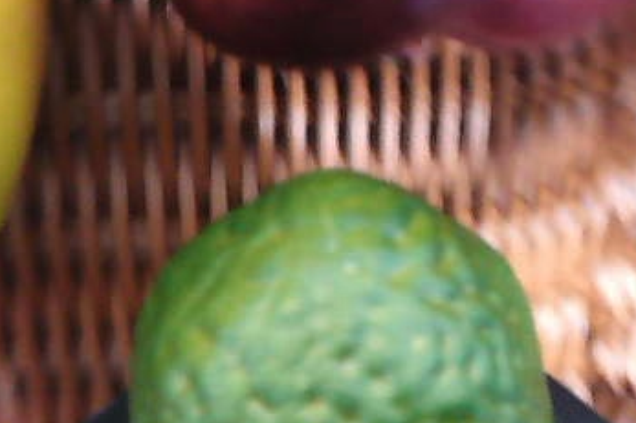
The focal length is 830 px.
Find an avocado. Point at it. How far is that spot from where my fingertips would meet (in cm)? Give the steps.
Where the fingertips would meet: at (354, 379), depth ≈ 12.3 cm
Avocado: at (343, 416), depth ≈ 7.4 cm
Forward = object depth - fingertip depth = 7.4 - 12.3 = -4.9 cm
Right of the fingertips ≈ -0.1 cm
Down from the fingertips ≈ -0.9 cm
Straight-line distance = √(forward² + right² + down²) = √((-4.9)² + (-0.1)² + (-0.9)²) = 5.0 cm
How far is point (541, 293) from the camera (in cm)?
16.4
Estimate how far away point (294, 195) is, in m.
0.09
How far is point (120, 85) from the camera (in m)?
0.14
